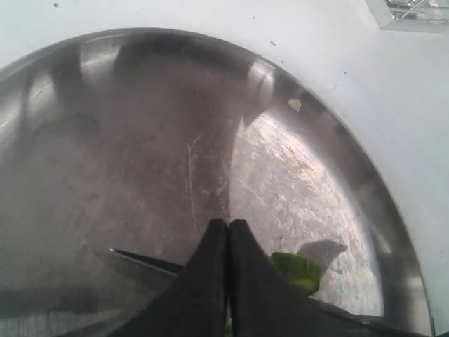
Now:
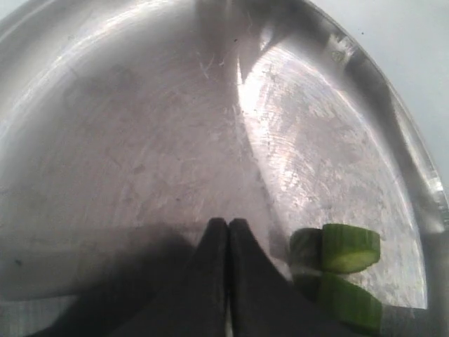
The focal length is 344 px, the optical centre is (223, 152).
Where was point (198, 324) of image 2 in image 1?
on the gripper
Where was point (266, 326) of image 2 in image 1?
on the gripper
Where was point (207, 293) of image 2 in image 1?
on the gripper
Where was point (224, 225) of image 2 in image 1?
on the gripper
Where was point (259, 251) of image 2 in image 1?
on the gripper
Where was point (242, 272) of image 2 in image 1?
on the gripper
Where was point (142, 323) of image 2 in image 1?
on the gripper
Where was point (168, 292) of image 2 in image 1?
on the gripper
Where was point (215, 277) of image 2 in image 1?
on the gripper
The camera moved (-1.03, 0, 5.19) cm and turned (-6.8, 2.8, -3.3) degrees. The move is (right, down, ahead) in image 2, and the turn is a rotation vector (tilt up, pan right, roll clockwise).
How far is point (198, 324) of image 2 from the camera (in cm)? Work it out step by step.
Match in image 1: it moves with the camera, so can't triangulate
Depth ≈ 6.2 cm
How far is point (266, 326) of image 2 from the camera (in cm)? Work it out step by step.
Match in image 1: it moves with the camera, so can't triangulate
Depth ≈ 6.1 cm
